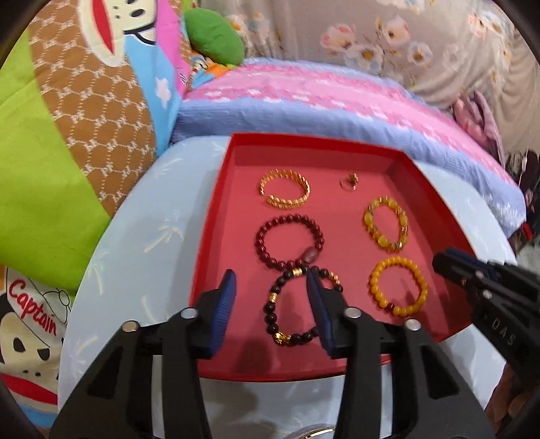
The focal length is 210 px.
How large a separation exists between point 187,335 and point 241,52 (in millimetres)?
963

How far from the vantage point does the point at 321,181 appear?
9.98 inches

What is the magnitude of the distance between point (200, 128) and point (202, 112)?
31mm

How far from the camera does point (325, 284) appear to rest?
16.1 cm

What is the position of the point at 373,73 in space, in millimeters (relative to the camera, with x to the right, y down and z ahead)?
(571, -803, 824)

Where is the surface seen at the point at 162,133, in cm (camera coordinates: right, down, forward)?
(-17.9, -14.2, 29.2)

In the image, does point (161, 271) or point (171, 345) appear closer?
point (171, 345)

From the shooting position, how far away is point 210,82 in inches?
18.69

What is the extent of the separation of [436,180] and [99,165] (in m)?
0.521

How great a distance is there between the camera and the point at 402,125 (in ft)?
1.227

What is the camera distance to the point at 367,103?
0.466 m

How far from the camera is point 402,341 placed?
0.059m

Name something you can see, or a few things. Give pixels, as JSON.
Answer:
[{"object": "dark beaded bracelet", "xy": [274, 316]}]

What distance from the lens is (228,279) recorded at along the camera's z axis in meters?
0.107

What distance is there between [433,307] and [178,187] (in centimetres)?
31.0

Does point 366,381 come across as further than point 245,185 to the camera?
No

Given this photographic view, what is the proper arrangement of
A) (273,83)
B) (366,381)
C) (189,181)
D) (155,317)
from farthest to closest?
(273,83), (189,181), (155,317), (366,381)

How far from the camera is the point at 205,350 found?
0.204ft
